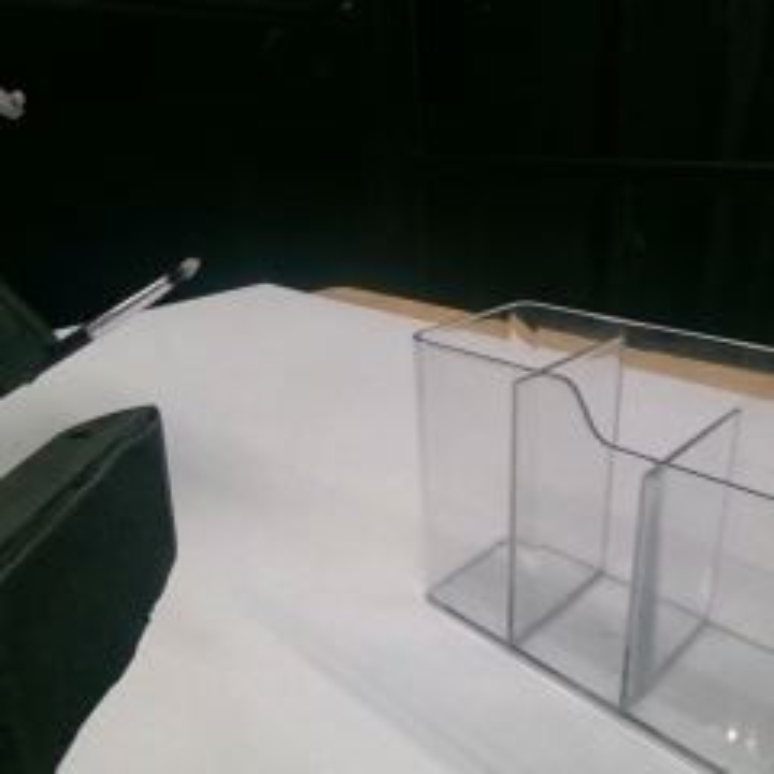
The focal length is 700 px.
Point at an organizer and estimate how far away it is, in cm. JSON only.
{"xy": [585, 530], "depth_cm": 19.4}
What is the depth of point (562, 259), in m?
1.679
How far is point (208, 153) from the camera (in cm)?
127.9
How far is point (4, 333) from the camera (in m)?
0.281
